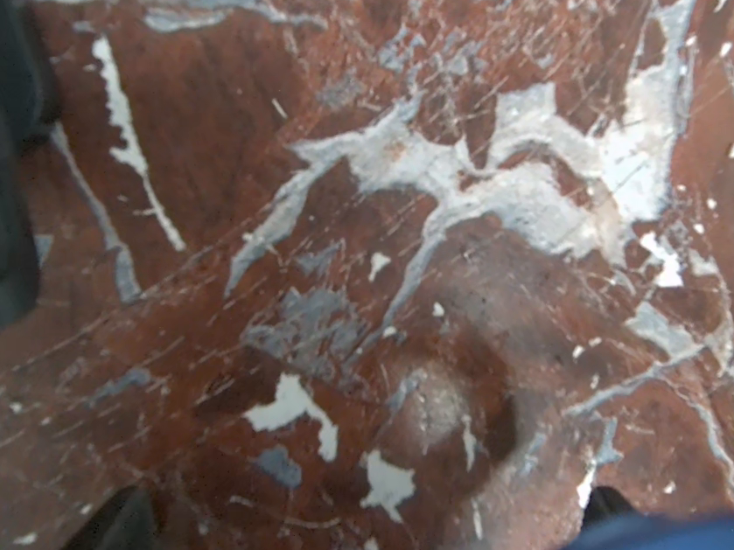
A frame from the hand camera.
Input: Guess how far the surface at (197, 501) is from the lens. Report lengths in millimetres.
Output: 105 mm
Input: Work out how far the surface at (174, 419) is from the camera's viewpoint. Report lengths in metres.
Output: 0.101 m
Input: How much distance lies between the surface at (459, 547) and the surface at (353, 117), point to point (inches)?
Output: 3.1 in
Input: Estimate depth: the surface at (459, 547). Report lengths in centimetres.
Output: 12.0 cm
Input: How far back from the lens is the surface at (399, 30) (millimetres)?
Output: 94 mm
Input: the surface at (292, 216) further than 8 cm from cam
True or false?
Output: true
